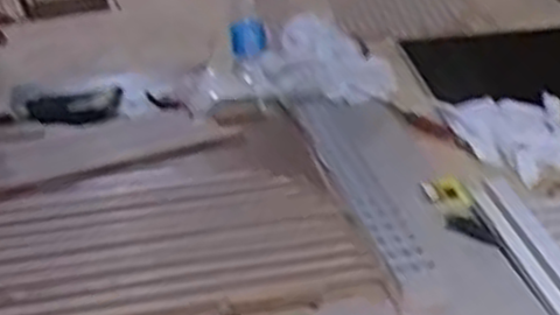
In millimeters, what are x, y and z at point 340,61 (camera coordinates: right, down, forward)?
(98, -157, 1505)

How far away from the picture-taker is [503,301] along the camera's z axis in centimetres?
101.1

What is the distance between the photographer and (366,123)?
1.437 metres

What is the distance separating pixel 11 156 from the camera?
1311mm

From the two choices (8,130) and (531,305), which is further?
(8,130)

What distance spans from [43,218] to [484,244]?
553 mm

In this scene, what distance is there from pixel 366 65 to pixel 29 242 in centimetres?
67.1

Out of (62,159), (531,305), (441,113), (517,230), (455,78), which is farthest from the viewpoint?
(455,78)

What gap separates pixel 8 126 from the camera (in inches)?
55.20

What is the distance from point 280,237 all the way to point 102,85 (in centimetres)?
58.2

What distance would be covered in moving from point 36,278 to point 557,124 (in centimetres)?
77.5

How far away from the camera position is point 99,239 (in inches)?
44.01

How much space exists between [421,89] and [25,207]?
2.518 feet

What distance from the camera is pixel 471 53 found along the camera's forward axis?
1.688 m

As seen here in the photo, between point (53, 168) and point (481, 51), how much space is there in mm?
826

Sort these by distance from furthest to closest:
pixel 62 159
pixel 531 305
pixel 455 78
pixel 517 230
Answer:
1. pixel 455 78
2. pixel 62 159
3. pixel 517 230
4. pixel 531 305

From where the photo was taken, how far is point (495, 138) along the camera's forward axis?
134.5 cm

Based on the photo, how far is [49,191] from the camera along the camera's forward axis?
1.230m

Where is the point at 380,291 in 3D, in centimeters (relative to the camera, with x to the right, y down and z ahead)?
(11.5, 15.2, 103.9)

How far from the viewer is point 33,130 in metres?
1.377

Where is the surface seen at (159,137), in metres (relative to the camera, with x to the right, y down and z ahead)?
(-0.186, -0.031, 1.397)

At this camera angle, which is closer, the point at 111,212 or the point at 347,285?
the point at 347,285

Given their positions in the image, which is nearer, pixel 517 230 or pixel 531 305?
pixel 531 305
